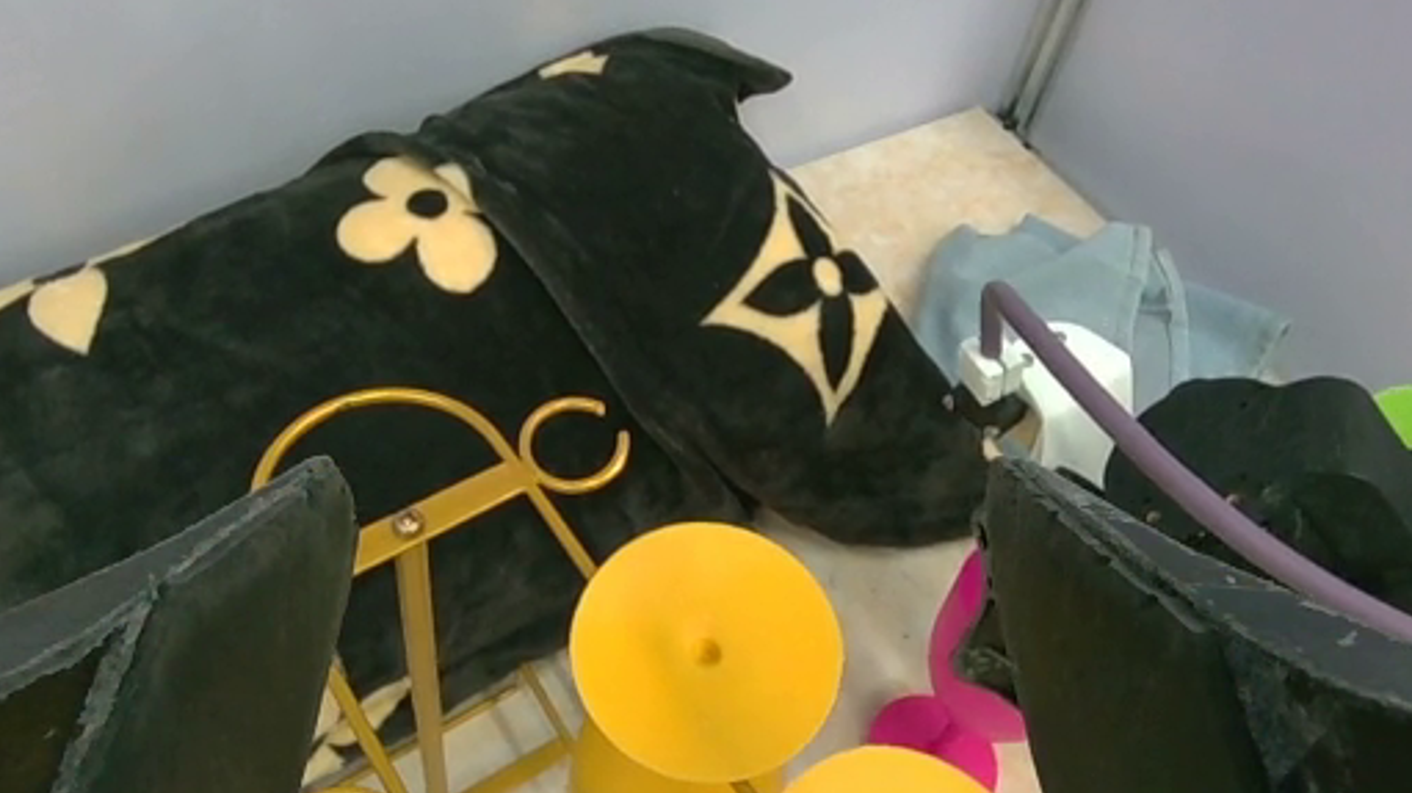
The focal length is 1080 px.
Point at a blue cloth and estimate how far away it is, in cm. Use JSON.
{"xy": [1112, 283], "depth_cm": 81.0}
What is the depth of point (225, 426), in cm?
49.2
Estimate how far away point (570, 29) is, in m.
0.733
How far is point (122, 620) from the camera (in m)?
0.091
